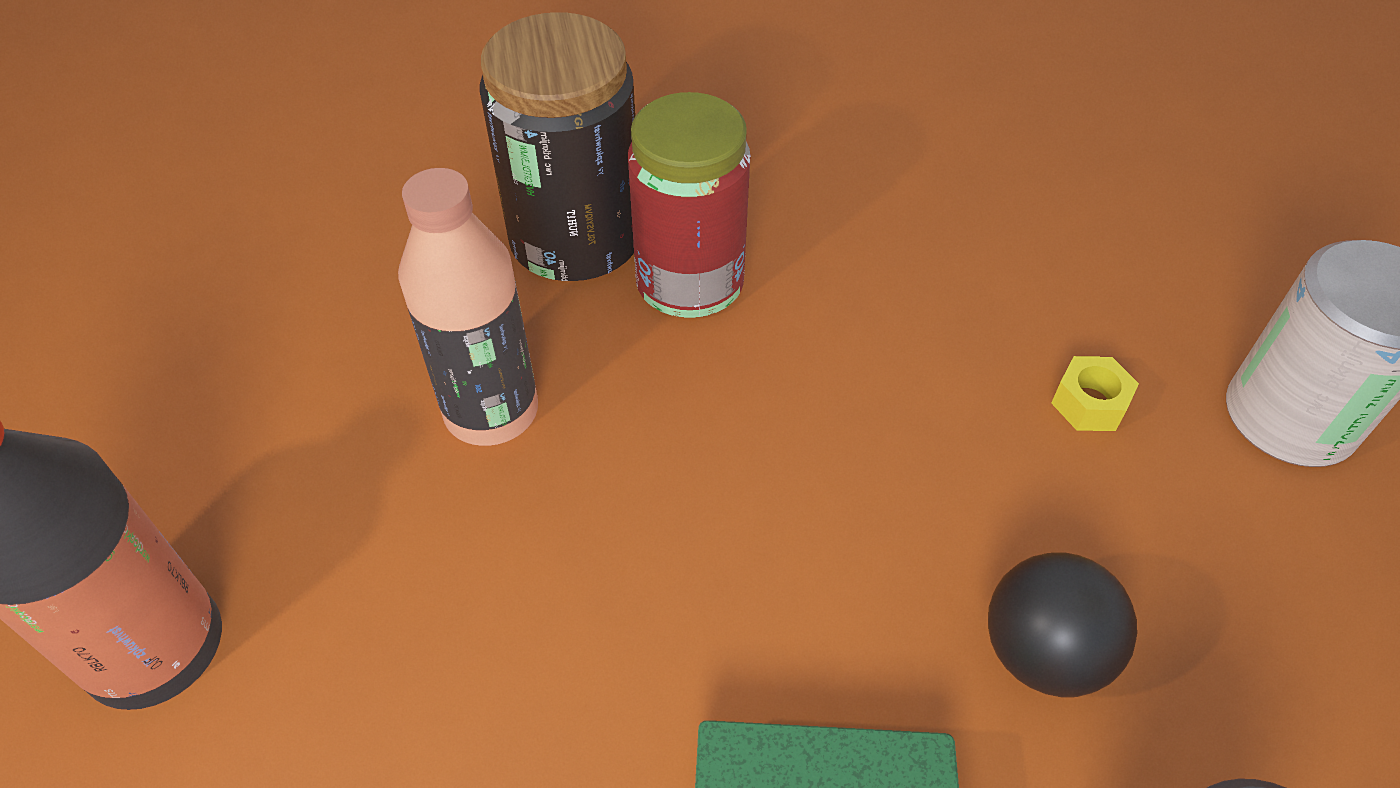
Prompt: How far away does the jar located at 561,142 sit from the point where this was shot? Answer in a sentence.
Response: The jar located at 561,142 sits about 589mm away.

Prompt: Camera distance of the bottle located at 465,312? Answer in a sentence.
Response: The depth is 519mm.

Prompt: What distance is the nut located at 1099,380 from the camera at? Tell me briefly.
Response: Around 625mm.

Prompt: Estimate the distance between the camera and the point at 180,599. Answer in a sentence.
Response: I'd say 493mm.

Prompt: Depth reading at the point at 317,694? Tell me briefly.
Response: 518mm, roughly.

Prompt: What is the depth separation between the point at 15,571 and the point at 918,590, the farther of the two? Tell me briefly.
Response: by 143mm

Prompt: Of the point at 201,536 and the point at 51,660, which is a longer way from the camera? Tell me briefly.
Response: Looks like the point at 201,536.

